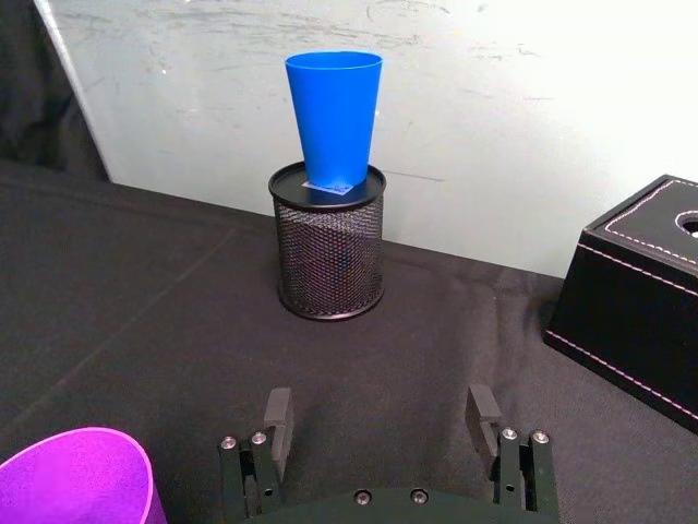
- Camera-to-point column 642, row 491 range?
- about 22.1 cm
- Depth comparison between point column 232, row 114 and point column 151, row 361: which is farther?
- point column 232, row 114
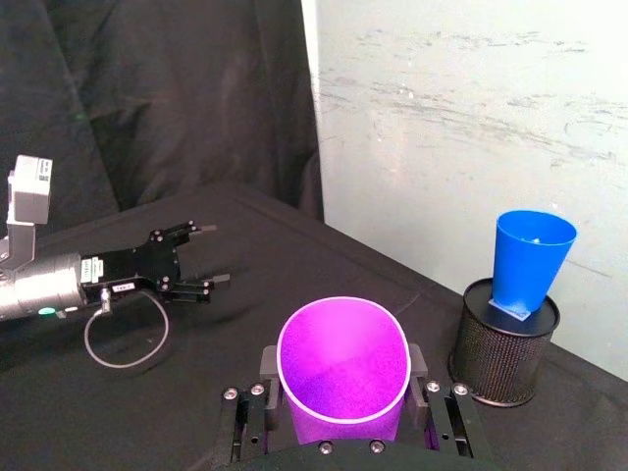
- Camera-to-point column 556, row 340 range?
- about 72.4 cm
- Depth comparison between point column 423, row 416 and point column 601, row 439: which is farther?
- point column 601, row 439
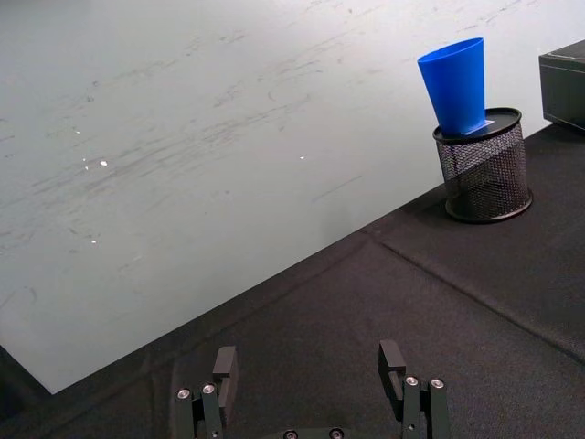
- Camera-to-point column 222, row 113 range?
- about 62.6 cm
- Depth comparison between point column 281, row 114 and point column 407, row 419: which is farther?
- point column 281, row 114
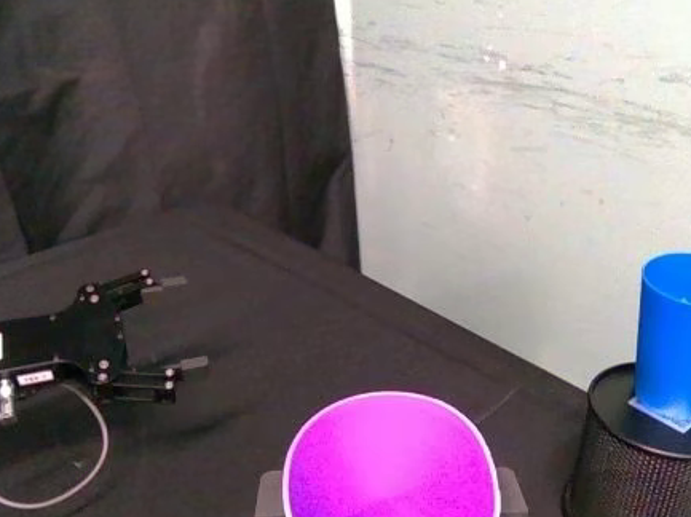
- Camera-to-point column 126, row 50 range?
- about 81.1 cm
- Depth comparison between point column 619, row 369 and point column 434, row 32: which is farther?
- point column 434, row 32
